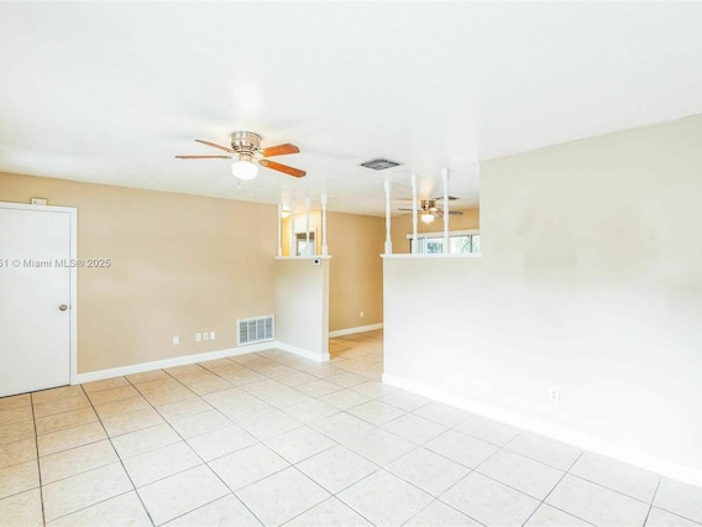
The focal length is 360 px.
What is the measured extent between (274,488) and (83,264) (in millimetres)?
3878

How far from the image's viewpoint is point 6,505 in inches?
88.8

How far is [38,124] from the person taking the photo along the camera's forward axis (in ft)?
8.73

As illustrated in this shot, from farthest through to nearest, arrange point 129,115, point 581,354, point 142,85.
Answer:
point 581,354, point 129,115, point 142,85

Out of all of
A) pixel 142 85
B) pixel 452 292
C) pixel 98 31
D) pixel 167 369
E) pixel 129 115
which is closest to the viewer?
pixel 98 31

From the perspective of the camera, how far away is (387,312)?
15.0 feet

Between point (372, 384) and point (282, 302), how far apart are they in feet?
8.02

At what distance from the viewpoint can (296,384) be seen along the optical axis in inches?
179

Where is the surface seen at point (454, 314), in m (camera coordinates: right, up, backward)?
(1.09, -0.55, -3.88)

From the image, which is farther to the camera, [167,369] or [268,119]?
[167,369]

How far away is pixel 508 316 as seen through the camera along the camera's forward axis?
11.3 ft

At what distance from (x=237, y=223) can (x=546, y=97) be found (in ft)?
15.9

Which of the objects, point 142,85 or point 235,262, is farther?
point 235,262

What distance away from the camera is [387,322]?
15.0 ft

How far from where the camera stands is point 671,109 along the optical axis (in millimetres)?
2406

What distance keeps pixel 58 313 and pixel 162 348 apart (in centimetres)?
131

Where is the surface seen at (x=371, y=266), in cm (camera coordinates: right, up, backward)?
(45, -7, -819)

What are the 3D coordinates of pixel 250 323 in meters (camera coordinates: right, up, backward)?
(-1.70, -1.01, -6.12)

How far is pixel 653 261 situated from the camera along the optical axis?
105 inches

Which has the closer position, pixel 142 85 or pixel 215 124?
pixel 142 85

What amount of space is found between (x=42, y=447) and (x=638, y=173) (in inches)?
203

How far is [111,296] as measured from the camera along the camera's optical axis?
4.78m

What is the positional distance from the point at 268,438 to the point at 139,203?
372 cm
